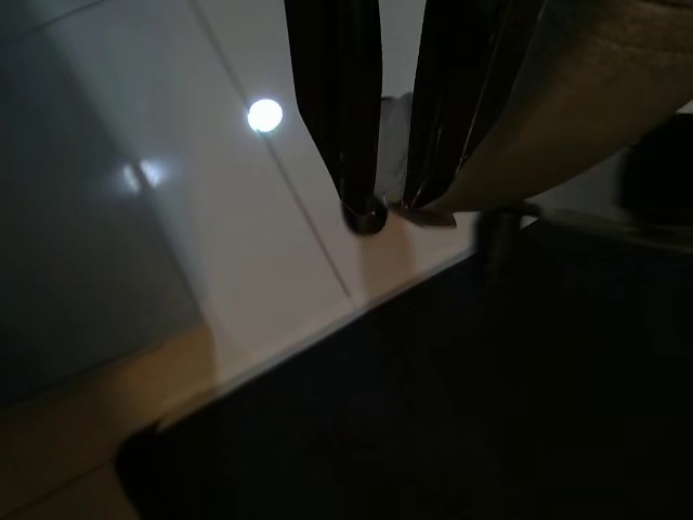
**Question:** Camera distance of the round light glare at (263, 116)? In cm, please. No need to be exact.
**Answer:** That's 67 centimetres.

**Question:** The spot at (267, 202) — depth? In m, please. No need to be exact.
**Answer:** Roughly 0.67 metres from the viewpoint.

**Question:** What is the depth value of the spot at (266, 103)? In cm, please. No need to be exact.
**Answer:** Maybe 67 centimetres.

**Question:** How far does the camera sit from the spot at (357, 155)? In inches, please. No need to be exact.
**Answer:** The spot at (357, 155) sits about 3 inches away.

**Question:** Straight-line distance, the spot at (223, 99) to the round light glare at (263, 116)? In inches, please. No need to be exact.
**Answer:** Looks like 3 inches.

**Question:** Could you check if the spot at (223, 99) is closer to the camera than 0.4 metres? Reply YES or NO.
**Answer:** NO

